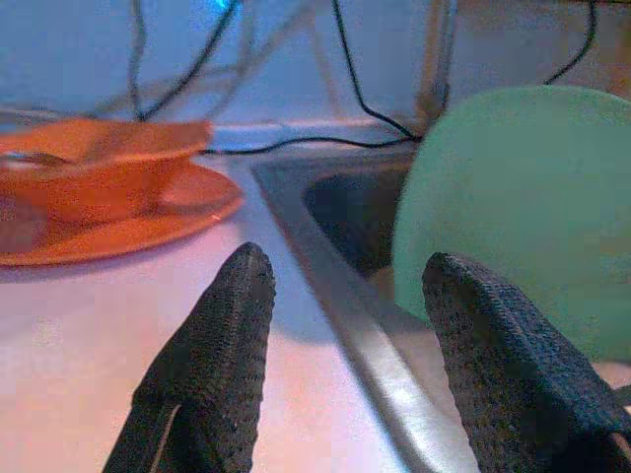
Depth to point [238, 453], please. No need to be exact.
67 millimeters

how far away is point [220, 108] from the camera in this shot
No need to be exact.
502 millimeters

Please report the distance between the lens and point [360, 143]. No need to be exact.
551 millimeters

Which lies at a shorter distance from the camera: point [95, 243] or point [331, 361]?
point [331, 361]

Compare point [473, 325] with point [27, 333]: which one is closer to the camera?
point [473, 325]

